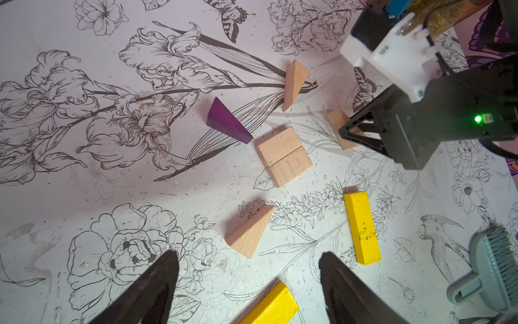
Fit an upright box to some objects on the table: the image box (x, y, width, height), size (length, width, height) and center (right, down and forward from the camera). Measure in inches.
wooden triangular block: [226, 205, 49, 54]; [2.3, 1.1, 1.2]; [-0.4, 2.7, 8.4] in
purple triangular block: [207, 97, 46, 47]; [2.4, 0.9, 1.2]; [-1.6, -1.5, 8.8] in
yellow rectangular block: [344, 192, 37, 73]; [3.5, 1.4, 0.6]; [5.7, 3.5, 10.7] in
wooden triangular block: [283, 60, 26, 51]; [2.3, 1.0, 1.2]; [2.0, -4.0, 10.5] in

